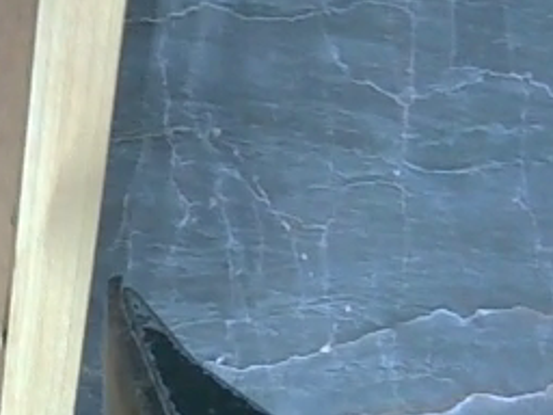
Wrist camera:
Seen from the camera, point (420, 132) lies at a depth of 19 cm.
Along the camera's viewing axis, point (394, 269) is 20 cm out.
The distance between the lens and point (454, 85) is 19 cm.
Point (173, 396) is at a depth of 10 cm.
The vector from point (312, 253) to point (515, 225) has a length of 4 cm.
